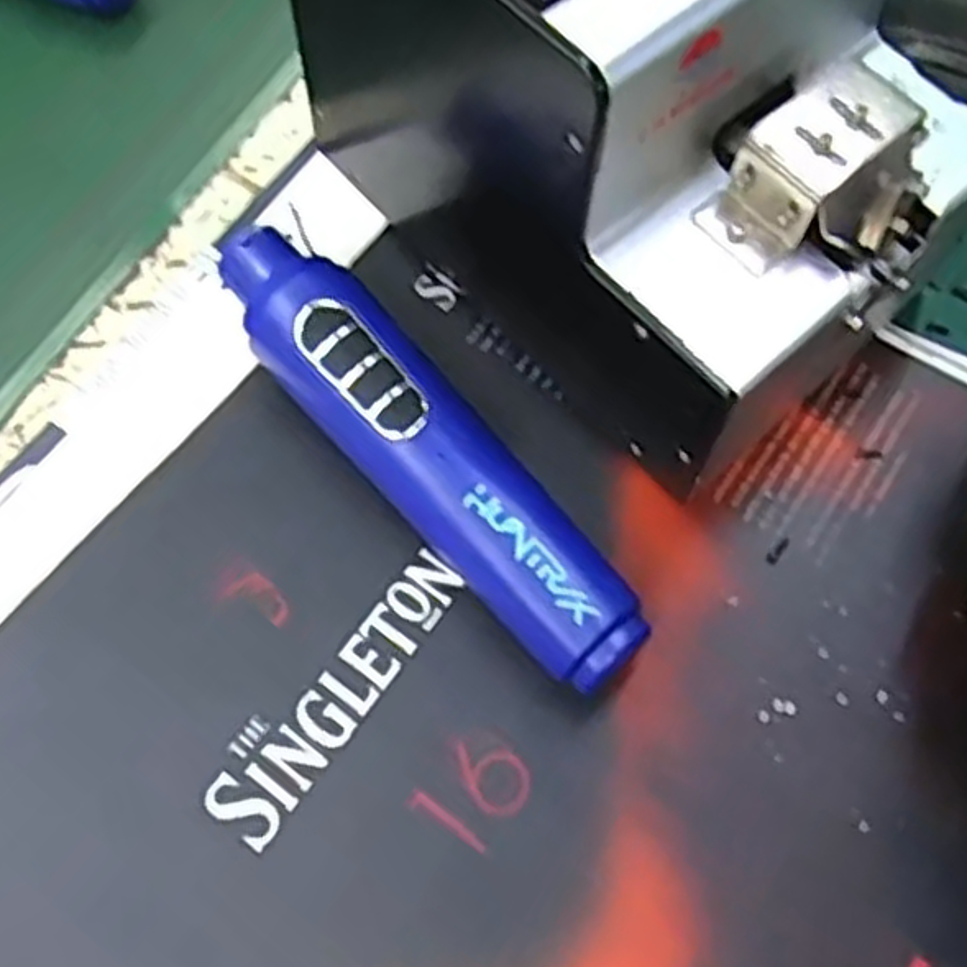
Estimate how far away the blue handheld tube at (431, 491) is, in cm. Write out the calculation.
Endpoints: (230, 236), (618, 674)
Actual size ~ 17.6 cm
Size in pixels = sqrt((618 - 230)**2 + (674 - 236)**2) = 585 px
Focal length ~ 1100 px
Distance = focal length * actual size / size in pixels = 1100 * 17.6 / 585 = 33.1 cm
